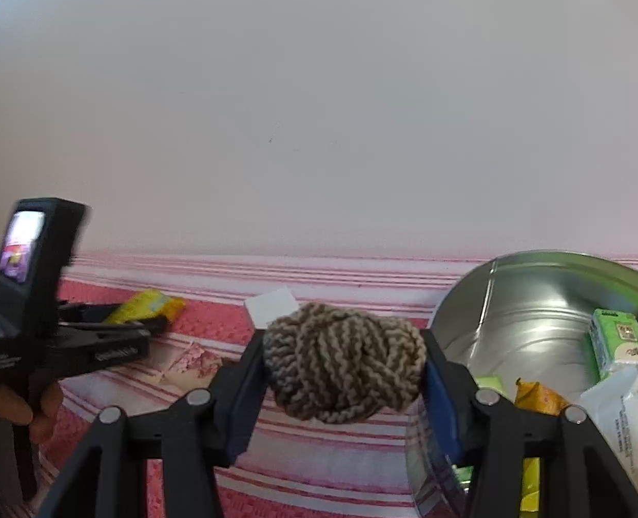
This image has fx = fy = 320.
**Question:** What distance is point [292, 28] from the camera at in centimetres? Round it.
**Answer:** ~24 centimetres

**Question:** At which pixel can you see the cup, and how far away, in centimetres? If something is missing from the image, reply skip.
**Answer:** skip

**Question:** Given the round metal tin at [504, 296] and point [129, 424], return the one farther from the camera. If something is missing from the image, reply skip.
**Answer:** the round metal tin at [504, 296]

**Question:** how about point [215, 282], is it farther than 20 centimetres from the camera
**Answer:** yep

